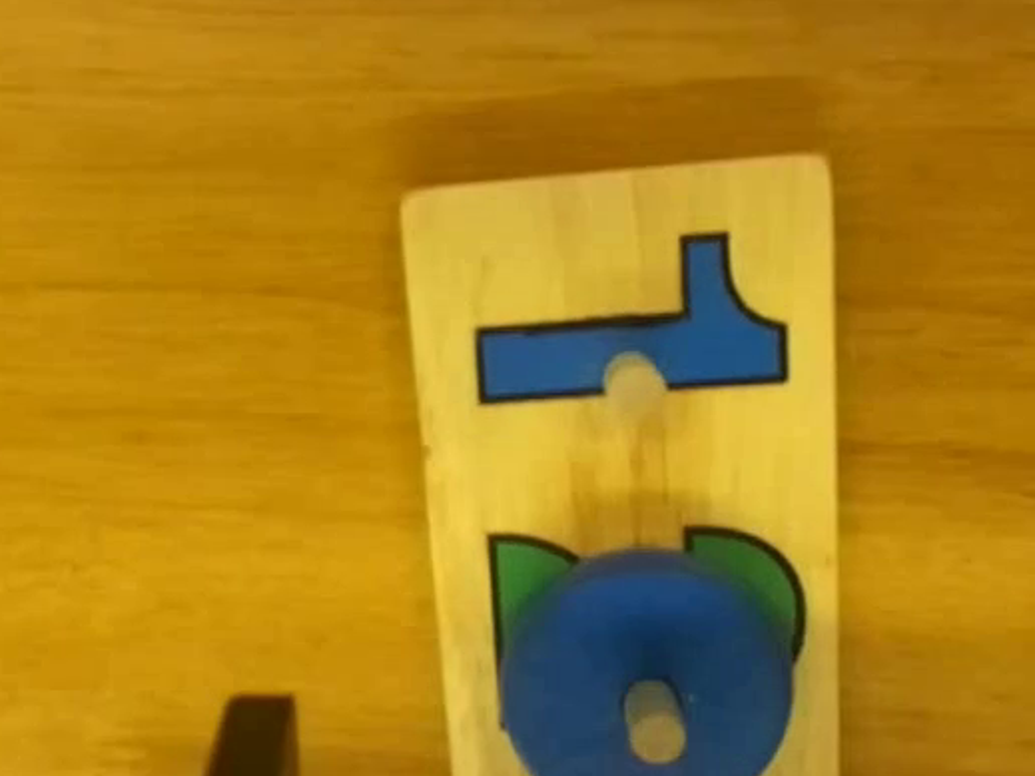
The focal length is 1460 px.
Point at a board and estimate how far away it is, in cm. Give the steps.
Position in the image: (579, 272)
Edges: (441, 642), (836, 608)
Size in the image = √((836 - 441)² + (642 - 608)²) = 396 px
Real size ≈ 5.4 cm
Distance = focal length × real size / size in the image = 1460 × 5.4 / 396 = 19.9 cm
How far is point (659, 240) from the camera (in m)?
0.186
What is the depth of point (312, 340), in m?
0.198
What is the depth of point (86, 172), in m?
0.193
